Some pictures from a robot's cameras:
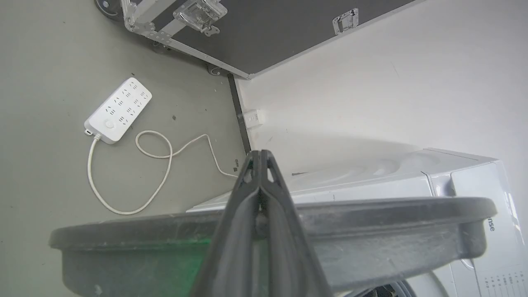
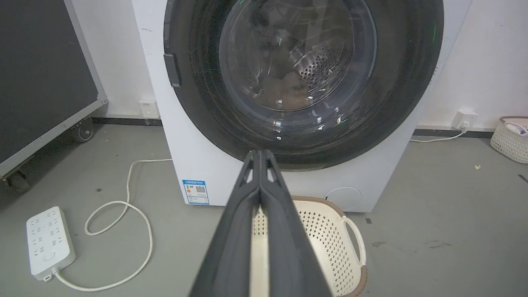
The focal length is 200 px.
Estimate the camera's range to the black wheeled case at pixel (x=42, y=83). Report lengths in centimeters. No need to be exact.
The camera sees the black wheeled case at pixel (x=42, y=83) at a depth of 72 cm.

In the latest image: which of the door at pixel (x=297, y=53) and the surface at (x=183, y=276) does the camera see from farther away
In terms of distance to the camera, between the door at pixel (x=297, y=53) and the surface at (x=183, y=276) the larger belongs to the surface at (x=183, y=276).

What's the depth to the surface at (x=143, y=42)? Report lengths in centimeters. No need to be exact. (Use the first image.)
Seen from the camera, the surface at (x=143, y=42) lies at a depth of 80 cm.

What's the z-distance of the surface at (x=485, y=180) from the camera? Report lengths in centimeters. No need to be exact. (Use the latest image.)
The surface at (x=485, y=180) appears at a camera distance of 81 cm.

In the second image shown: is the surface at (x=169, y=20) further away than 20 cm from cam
yes

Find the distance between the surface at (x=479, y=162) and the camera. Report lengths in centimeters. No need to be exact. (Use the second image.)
The surface at (x=479, y=162) is at a depth of 91 cm.

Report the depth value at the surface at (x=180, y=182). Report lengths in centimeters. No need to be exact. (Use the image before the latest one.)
The surface at (x=180, y=182) appears at a camera distance of 76 cm.

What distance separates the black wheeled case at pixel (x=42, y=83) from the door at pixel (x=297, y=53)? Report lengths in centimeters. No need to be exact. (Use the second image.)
The distance separating the black wheeled case at pixel (x=42, y=83) and the door at pixel (x=297, y=53) is roughly 97 cm.

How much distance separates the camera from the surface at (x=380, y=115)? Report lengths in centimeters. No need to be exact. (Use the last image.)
Looking through the camera, the surface at (x=380, y=115) is about 40 cm away.

